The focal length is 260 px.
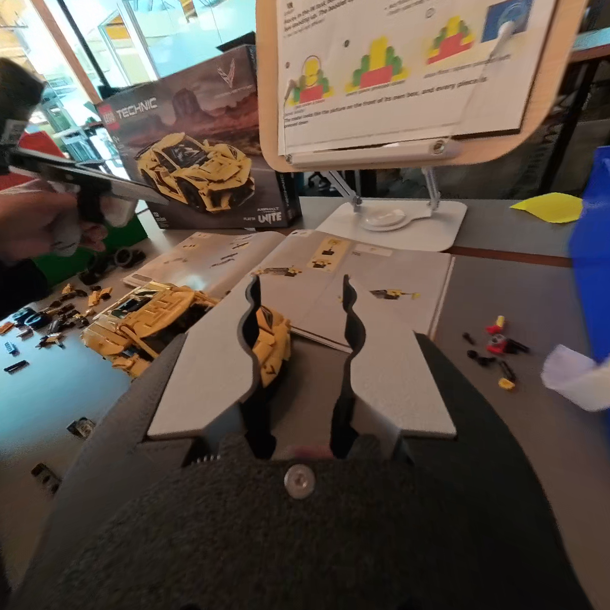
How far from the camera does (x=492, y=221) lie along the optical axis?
0.376m

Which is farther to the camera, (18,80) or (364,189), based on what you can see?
(364,189)

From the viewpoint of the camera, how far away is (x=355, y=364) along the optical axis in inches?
3.15

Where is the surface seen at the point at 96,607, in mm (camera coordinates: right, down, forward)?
(-30, 43, 36)

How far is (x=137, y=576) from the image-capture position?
0.039m

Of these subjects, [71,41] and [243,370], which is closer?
[243,370]

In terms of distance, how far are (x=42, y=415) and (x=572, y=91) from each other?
210.8cm

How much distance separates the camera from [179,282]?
1.416 ft

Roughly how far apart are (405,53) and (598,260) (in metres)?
0.262

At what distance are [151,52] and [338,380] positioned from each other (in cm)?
668.8

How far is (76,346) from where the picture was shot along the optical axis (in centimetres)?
37.0

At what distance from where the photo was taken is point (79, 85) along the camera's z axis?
3.897 m

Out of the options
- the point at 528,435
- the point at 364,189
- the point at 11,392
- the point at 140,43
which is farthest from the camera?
the point at 140,43

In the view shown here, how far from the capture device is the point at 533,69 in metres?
0.210

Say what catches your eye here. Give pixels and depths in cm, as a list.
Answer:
- open instruction booklet (330, 264): 36.9 cm
- part-built yellow Lego car (158, 323): 25.0 cm
- Lego set box (204, 158): 48.1 cm
- white stand (396, 218): 42.2 cm
- green bin (138, 227): 62.3 cm
- blue bin (591, 264): 23.0 cm

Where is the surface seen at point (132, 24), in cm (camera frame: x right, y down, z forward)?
(-274.3, -445.5, 406.6)

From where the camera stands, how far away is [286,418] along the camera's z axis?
8.75 inches

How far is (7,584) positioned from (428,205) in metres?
0.581
